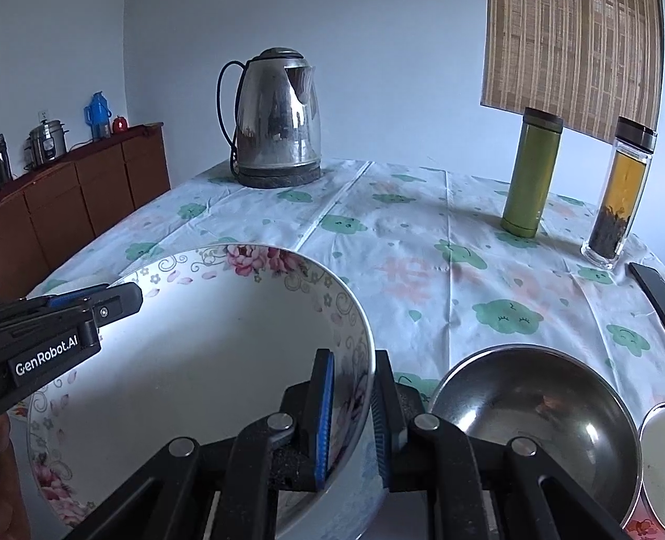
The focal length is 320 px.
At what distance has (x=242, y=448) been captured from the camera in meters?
0.065

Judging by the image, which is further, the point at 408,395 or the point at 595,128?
the point at 595,128

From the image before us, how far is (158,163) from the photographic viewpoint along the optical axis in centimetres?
207.5

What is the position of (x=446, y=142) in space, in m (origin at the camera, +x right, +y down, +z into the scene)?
(0.609, -0.696, 1.565)

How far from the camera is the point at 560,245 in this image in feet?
1.277

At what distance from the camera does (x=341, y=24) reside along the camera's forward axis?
1354 mm

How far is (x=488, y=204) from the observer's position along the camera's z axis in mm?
503

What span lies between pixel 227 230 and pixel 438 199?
1.088 ft

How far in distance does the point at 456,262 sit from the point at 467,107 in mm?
1491

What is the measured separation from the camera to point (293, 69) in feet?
1.471

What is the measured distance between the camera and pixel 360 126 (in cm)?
165.6

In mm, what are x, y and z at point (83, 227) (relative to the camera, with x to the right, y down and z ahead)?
(-1553, -270, 1539)

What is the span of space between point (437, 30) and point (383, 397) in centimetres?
179.0

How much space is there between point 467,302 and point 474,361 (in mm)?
143

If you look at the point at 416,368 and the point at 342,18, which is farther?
the point at 342,18

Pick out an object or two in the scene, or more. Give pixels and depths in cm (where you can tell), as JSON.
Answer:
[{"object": "dark phone", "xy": [663, 297]}, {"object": "steel bowl", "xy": [532, 412], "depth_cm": 14.6}]

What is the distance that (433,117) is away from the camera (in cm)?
151.4

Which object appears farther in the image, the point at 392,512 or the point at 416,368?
the point at 416,368
